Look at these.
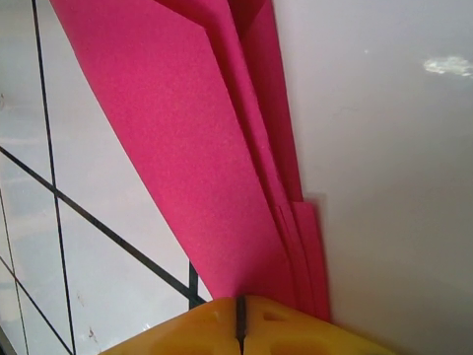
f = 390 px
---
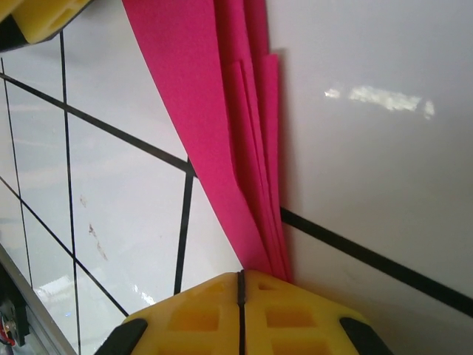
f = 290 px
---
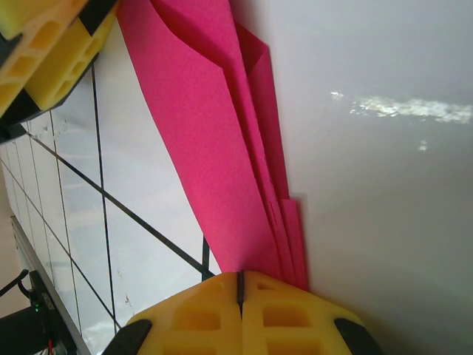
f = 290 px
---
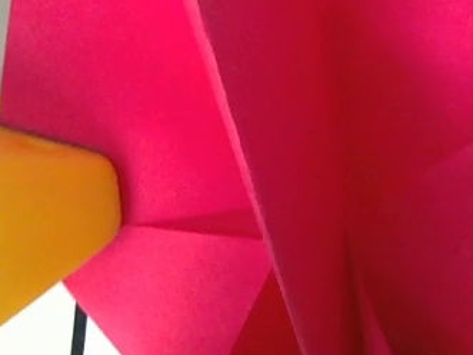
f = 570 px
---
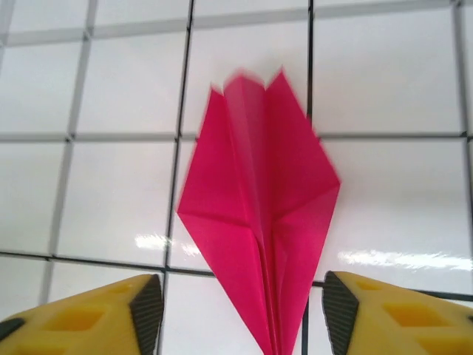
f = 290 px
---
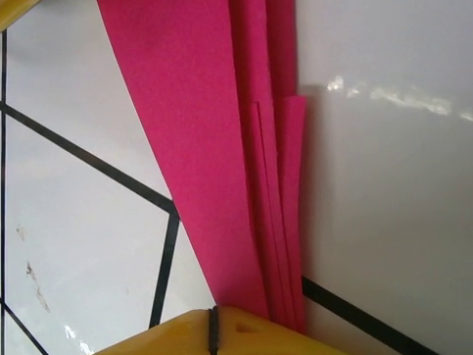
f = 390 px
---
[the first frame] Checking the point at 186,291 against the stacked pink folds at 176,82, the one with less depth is the stacked pink folds at 176,82.
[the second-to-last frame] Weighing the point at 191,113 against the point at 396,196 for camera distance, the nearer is the point at 396,196.
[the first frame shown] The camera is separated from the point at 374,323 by 7.1cm.
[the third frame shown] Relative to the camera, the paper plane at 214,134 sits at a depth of 8.8cm.
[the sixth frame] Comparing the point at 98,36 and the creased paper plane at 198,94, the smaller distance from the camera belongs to the creased paper plane at 198,94.
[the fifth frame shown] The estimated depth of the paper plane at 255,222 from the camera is 18.3cm.
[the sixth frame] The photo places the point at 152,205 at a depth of 10.7cm.
